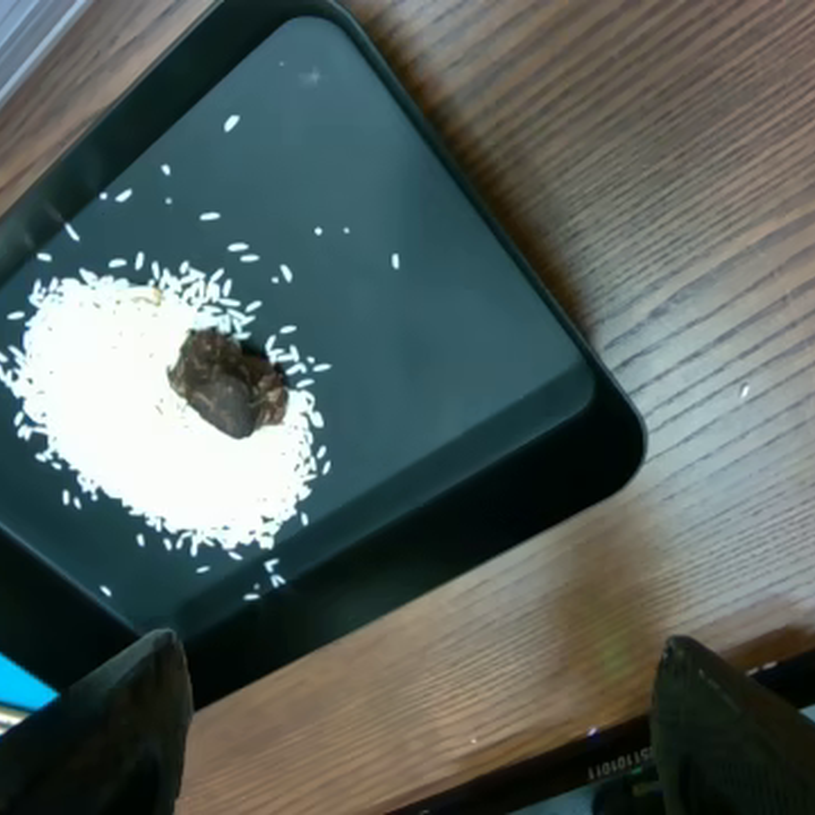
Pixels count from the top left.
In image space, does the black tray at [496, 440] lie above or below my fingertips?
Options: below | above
above
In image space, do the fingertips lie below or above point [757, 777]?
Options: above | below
above
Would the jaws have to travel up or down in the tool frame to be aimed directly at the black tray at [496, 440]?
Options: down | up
down
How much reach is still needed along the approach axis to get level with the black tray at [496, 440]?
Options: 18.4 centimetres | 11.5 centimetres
18.4 centimetres
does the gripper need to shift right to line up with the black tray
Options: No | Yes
Yes
